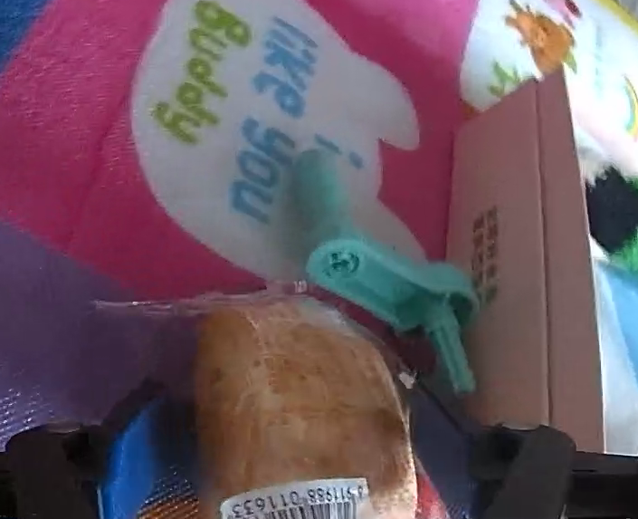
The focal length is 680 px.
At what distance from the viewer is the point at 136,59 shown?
0.698 feet

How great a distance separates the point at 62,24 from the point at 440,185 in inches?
6.73

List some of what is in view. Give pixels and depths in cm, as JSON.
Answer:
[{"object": "box wall", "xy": [522, 270], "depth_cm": 22.8}, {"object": "wrapped bread roll", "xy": [305, 415], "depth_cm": 12.6}, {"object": "teal clip", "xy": [377, 270], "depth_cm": 22.2}]

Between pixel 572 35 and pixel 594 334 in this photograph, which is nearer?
pixel 594 334

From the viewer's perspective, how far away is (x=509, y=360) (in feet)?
0.686

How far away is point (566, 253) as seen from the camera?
215mm

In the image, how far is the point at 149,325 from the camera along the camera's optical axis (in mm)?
175

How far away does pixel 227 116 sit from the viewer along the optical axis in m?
0.229

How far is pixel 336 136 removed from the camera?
26.2 centimetres

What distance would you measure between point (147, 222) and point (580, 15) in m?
0.394

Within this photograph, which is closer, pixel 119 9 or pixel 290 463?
pixel 290 463

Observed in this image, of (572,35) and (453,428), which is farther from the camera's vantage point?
(572,35)

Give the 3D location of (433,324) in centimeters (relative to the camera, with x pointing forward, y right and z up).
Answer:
(22.9, 3.9, -2.2)

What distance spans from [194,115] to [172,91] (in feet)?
0.036

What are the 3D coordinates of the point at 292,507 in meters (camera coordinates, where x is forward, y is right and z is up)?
(0.115, -0.004, -0.044)

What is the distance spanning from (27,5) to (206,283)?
10.6 cm

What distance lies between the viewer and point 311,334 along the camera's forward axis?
13.9 cm

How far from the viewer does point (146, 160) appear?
198 mm
